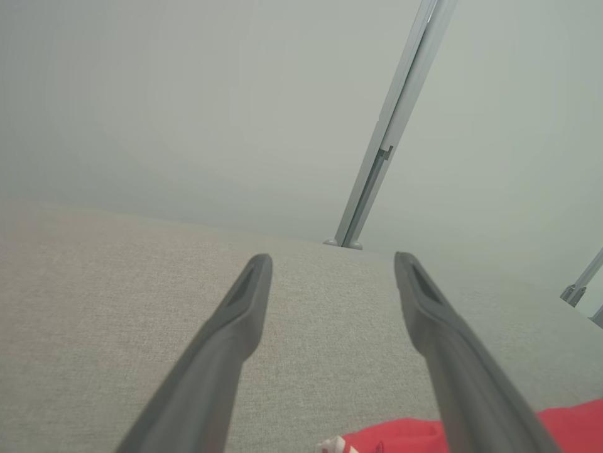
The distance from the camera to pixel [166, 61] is 54.6 cm.
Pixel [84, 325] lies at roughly 22.4 cm from the camera.
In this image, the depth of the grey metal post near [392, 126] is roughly 67.5 cm.
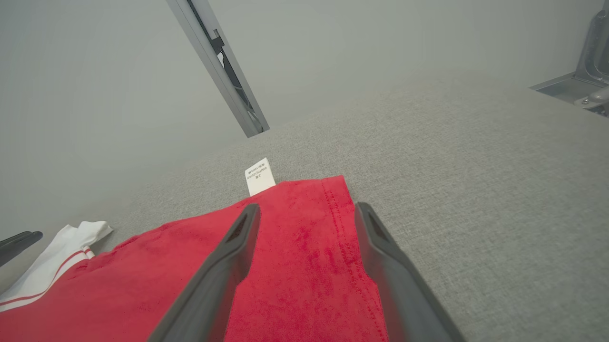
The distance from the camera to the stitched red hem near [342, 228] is 15.8 cm.
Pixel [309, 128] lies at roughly 30.4 cm from the camera.
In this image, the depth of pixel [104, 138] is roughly 59.2 cm.
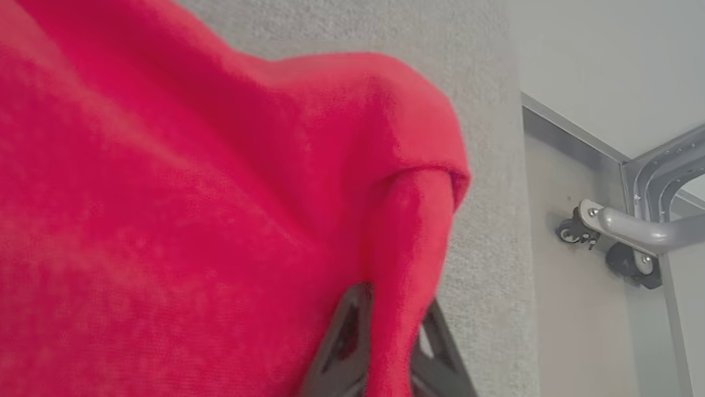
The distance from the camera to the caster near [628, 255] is 75.6 cm.
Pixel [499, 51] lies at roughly 21.2 cm from the camera.
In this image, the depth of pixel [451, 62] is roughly 18.8 cm.
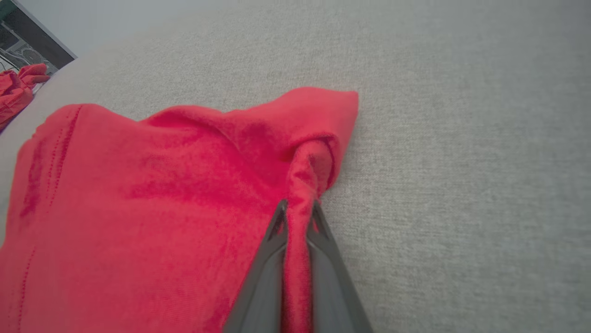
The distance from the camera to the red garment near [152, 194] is 11.7 cm.
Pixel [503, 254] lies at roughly 7.5 cm from the camera.
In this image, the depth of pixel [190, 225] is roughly 10.7 cm.
